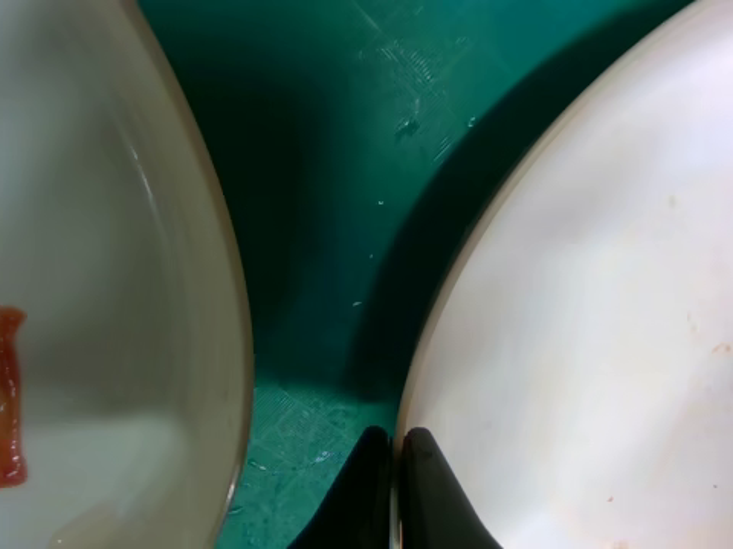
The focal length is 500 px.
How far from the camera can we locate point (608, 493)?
0.126m

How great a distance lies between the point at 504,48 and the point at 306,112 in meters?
0.038

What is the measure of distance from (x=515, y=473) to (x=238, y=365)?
0.070 m

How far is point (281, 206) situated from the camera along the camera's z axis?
9.2cm

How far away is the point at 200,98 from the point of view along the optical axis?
0.275 ft

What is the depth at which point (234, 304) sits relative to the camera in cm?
9.5

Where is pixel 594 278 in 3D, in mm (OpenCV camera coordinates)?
(50, 1, 106)

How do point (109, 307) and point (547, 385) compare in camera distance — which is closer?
point (109, 307)

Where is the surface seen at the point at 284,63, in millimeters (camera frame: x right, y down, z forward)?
(-14, -36, 84)

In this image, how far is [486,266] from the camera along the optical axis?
0.329ft

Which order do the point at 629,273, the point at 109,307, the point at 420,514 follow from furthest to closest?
the point at 629,273 → the point at 109,307 → the point at 420,514

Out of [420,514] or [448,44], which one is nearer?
[420,514]

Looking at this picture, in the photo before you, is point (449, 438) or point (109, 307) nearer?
point (109, 307)

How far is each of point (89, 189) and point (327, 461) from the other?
7.3 centimetres

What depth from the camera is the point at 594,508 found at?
0.414 feet

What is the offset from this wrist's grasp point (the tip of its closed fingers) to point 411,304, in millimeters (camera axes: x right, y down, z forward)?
(5, -28, 8)

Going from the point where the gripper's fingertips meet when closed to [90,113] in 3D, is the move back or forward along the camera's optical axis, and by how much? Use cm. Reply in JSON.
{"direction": "back", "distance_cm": 1.8}

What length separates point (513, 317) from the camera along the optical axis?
0.105 meters

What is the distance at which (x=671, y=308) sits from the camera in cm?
11.2

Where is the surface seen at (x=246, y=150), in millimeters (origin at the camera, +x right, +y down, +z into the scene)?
(-21, -22, 88)

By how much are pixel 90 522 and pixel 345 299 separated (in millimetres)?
67

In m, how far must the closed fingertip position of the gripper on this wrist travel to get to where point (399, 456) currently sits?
0.009

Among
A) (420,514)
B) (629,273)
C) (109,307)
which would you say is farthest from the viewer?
(629,273)

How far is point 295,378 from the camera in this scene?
10.4 cm

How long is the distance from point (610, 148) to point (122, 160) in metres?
0.089

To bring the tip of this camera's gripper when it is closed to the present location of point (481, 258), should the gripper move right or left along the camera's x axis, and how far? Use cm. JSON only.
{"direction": "right", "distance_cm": 1.9}

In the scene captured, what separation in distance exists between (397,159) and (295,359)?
0.148ft
